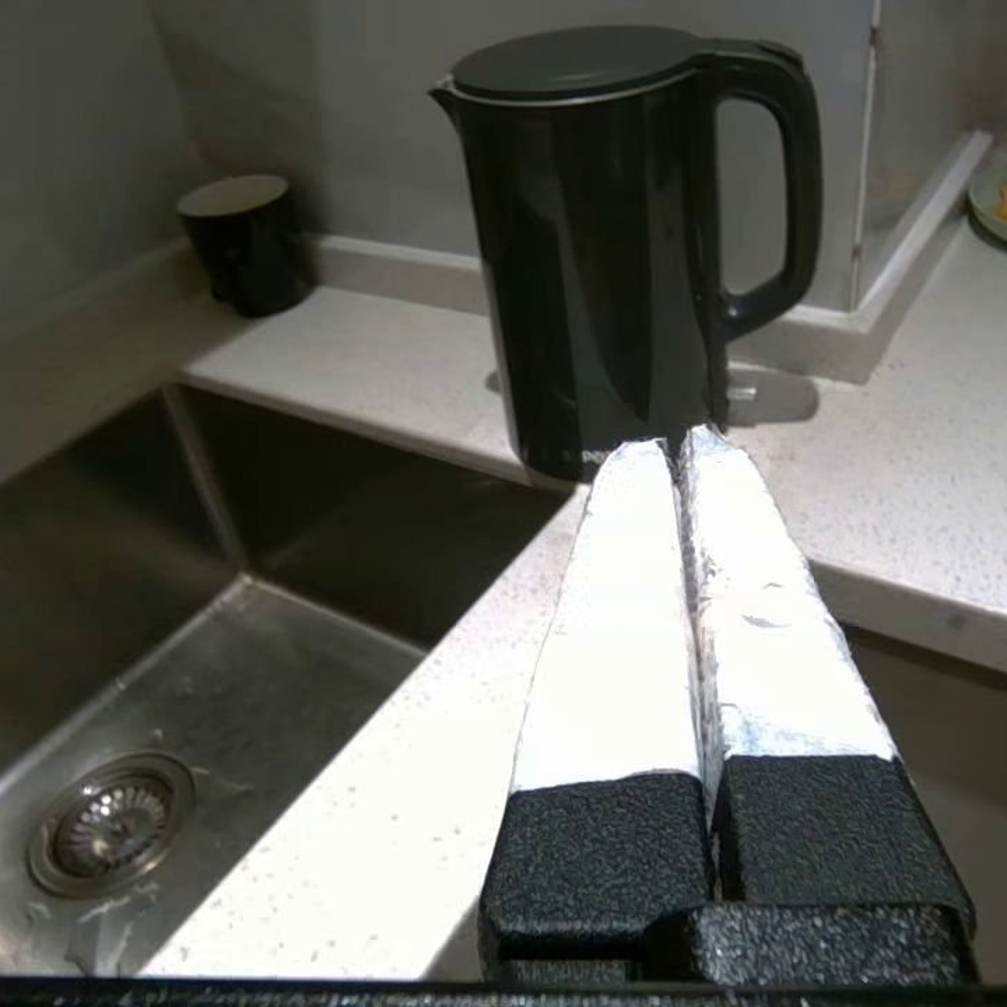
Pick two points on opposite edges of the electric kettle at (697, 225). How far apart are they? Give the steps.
Actual span ≈ 18.9 cm
Edges: (482, 275), (823, 196)
Span in the image = √((823 - 482)² + (275 - 196)²) = 350 px
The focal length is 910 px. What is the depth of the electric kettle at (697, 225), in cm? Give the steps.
Distance from the camera = focal length × actual span / span in the image = 910 × 18.9 / 350 = 49.1 cm
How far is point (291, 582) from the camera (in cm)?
80.8
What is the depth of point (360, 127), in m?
0.711
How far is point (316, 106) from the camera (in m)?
0.722
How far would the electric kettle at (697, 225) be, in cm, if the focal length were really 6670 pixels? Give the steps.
Distance from the camera = focal length × actual span / span in the image = 6670 × 18.9 / 350 = 360.2 cm
